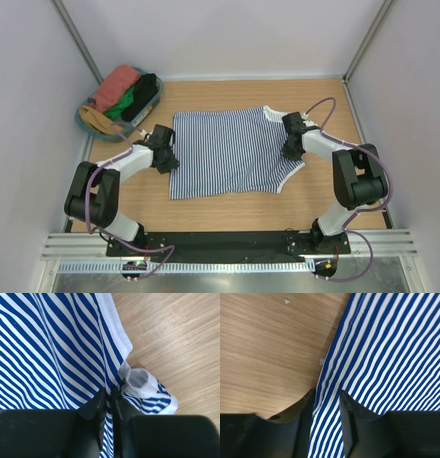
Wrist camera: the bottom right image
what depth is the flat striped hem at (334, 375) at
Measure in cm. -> 14.3 centimeters
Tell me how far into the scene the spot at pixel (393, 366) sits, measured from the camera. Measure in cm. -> 14.8 centimeters
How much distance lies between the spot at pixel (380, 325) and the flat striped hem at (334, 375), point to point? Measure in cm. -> 6.6 centimeters
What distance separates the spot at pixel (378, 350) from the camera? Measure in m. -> 0.136 meters
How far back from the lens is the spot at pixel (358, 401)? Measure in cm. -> 16.2 centimeters
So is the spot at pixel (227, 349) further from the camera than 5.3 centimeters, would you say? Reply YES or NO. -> YES
